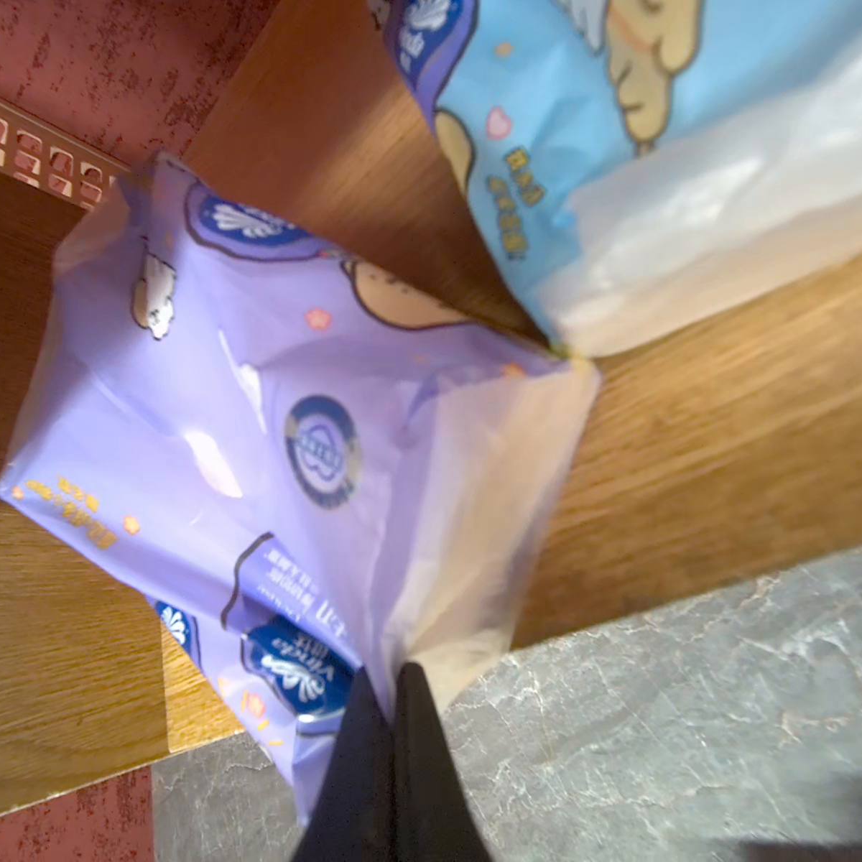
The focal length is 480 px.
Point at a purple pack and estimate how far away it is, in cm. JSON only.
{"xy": [292, 447], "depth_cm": 9.3}
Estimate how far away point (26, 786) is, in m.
0.157
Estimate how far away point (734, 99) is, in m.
0.064
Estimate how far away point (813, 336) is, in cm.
7.9
